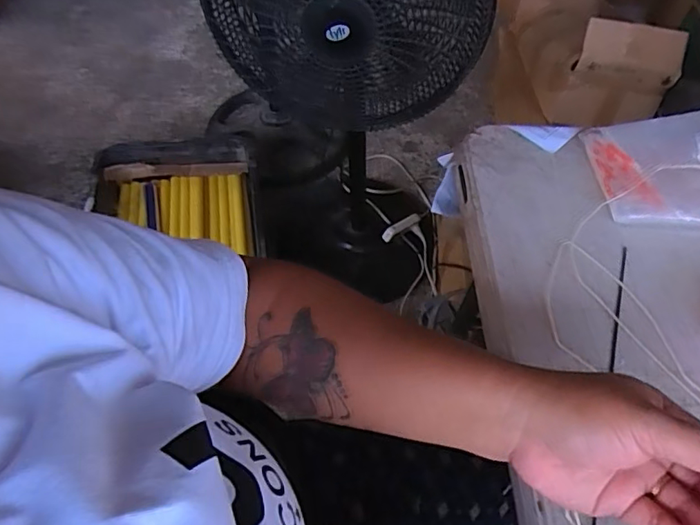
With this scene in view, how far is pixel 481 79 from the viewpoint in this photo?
67.14 inches

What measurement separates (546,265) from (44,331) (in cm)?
37.4

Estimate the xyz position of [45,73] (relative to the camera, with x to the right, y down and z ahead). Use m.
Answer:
(-0.945, -0.595, 1.627)

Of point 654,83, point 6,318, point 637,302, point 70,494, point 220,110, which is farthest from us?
point 220,110

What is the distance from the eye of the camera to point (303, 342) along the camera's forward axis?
0.329 metres

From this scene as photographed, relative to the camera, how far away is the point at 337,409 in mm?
328

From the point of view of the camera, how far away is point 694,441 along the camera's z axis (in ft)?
0.776

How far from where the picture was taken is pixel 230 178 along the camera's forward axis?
125.8 centimetres

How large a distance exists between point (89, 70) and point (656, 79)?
5.533 ft

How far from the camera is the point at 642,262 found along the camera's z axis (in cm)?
45.1

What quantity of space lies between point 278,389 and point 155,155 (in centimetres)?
109.0

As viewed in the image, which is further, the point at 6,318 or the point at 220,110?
the point at 220,110

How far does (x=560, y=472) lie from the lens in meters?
0.276

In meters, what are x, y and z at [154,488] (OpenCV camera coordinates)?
(-0.062, 0.071, 0.177)

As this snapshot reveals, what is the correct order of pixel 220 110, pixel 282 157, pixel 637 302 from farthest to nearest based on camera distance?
pixel 220 110, pixel 282 157, pixel 637 302

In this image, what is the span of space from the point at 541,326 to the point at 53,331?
0.337 meters

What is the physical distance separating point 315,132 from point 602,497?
4.275 ft

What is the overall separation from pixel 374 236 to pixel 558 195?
2.742ft

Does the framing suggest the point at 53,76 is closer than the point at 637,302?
No

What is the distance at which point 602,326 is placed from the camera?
0.415 metres

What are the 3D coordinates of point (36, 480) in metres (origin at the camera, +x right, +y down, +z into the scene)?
(-0.093, 0.064, 0.167)

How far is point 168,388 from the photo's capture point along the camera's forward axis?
22.9 cm

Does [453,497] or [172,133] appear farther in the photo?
[172,133]
